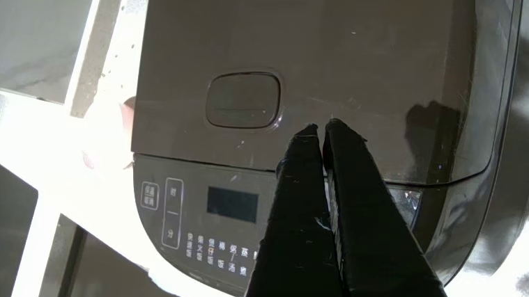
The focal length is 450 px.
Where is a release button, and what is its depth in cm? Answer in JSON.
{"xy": [243, 100], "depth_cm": 26.3}
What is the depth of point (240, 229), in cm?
26.1
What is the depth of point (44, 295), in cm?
81.2
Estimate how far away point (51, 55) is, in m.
0.747
